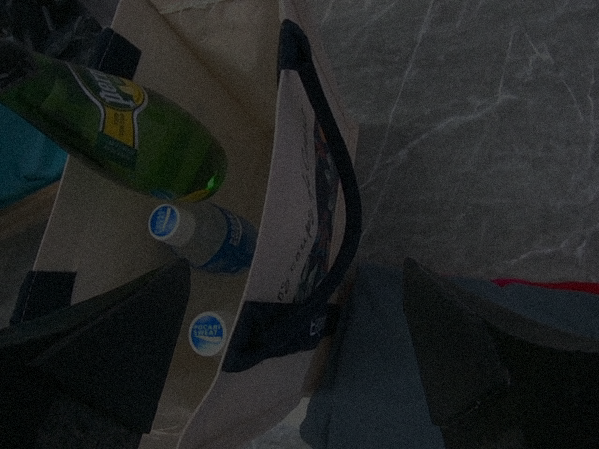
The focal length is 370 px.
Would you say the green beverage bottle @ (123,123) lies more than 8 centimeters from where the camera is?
yes
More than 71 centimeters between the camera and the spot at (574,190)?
no
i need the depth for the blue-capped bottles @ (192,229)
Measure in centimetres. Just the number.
29.1
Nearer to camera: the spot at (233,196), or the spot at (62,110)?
spot at (62,110)
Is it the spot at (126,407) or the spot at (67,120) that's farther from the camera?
spot at (67,120)
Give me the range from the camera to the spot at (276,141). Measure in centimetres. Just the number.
21.3
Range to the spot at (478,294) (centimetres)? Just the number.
34.5
